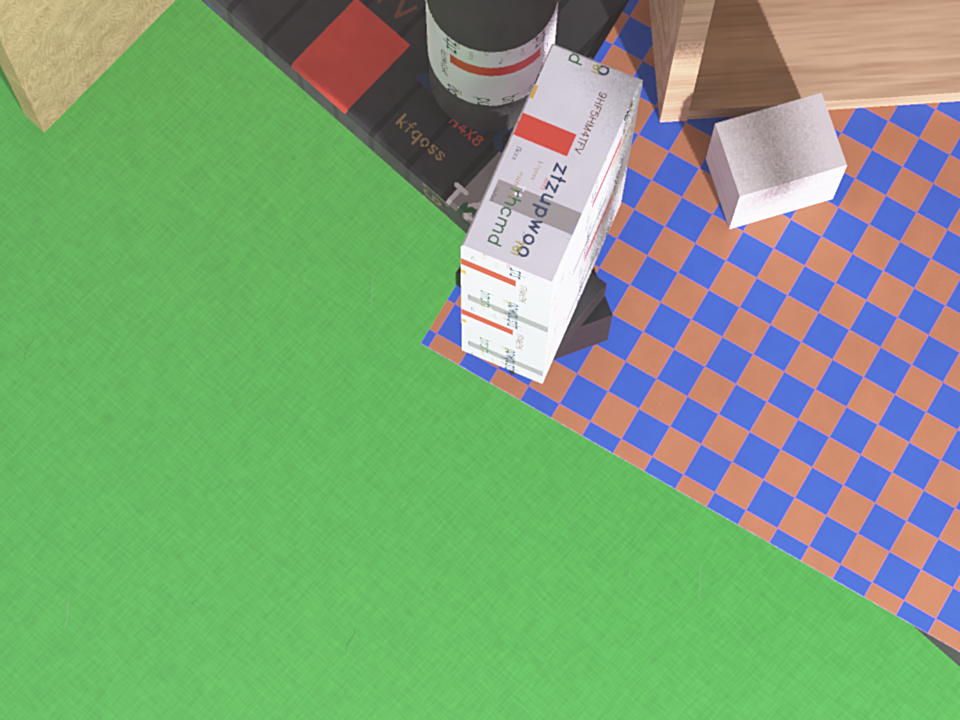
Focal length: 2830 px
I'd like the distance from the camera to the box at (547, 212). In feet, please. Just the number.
3.6

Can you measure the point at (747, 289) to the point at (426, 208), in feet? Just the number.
2.6

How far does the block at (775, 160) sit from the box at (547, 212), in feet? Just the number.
0.8

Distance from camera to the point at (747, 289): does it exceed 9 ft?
Nope.

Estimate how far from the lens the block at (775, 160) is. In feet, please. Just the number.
4.3

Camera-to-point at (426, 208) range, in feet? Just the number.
7.0

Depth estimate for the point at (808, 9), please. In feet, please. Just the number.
4.5

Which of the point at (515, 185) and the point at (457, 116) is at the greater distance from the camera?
point at (457, 116)

